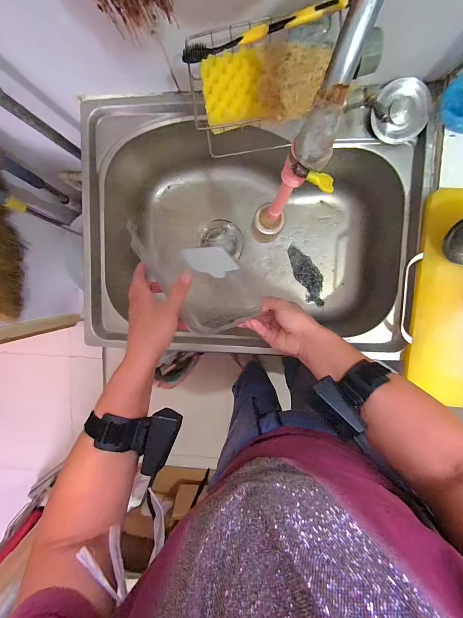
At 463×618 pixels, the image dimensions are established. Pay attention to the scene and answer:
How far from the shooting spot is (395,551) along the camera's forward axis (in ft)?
0.635

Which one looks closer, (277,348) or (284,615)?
(284,615)

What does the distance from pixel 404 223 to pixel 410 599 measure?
1.572 ft

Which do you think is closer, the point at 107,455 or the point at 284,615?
the point at 284,615

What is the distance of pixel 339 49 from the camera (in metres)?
0.179

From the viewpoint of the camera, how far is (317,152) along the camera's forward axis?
0.722ft

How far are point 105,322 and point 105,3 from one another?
0.428m

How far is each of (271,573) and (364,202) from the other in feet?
1.939

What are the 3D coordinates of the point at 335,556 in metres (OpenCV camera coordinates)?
(0.074, 0.176, 0.204)

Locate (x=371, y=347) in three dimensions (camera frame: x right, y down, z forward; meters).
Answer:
(0.247, 0.068, 0.507)

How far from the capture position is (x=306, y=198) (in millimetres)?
647

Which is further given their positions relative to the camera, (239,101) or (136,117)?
(136,117)

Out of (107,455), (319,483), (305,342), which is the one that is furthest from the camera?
(305,342)

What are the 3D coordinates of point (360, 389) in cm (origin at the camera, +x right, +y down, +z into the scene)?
(15.1, 9.4, 33.6)

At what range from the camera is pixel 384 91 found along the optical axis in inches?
16.81

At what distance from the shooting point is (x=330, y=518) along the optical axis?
8.94 inches

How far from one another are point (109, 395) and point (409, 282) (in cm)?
46.2

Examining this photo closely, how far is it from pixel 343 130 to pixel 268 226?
0.252 meters

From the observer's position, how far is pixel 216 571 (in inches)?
8.55

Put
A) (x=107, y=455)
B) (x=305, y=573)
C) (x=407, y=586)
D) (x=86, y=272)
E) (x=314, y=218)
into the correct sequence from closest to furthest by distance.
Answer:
(x=407, y=586), (x=305, y=573), (x=107, y=455), (x=86, y=272), (x=314, y=218)

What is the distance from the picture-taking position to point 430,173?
0.446 meters

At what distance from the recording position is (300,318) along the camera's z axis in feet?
1.316

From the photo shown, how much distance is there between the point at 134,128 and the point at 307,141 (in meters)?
0.431
